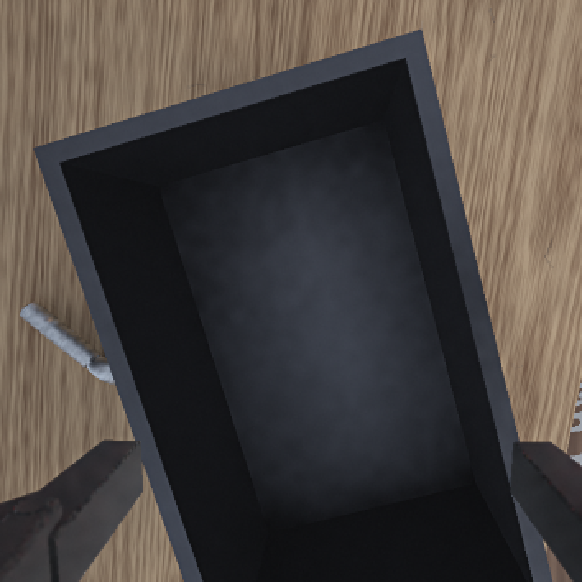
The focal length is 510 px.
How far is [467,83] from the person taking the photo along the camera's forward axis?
0.20m

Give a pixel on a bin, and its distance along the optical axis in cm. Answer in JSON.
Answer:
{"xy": [308, 362], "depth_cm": 21.3}

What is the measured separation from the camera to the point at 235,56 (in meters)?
0.20

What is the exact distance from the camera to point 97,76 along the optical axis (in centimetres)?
21.2

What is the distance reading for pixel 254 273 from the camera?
0.21m

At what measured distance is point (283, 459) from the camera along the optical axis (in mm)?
219

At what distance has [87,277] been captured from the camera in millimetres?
143

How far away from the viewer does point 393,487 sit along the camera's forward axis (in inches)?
8.48

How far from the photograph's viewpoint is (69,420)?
0.756 feet
